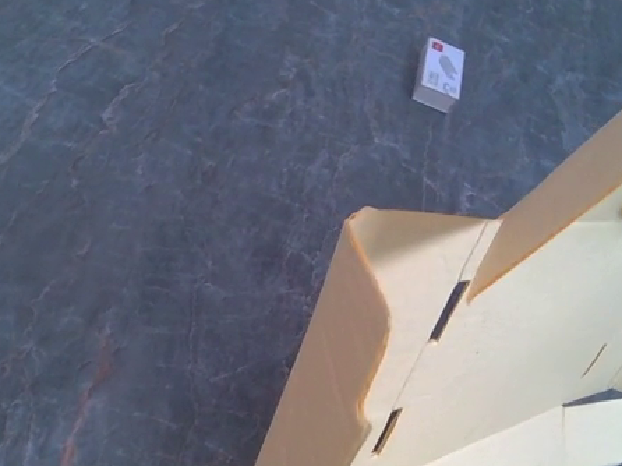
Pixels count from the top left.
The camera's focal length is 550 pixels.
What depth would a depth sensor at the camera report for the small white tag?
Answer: Looks like 405mm.
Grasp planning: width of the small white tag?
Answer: I'd say 35mm.
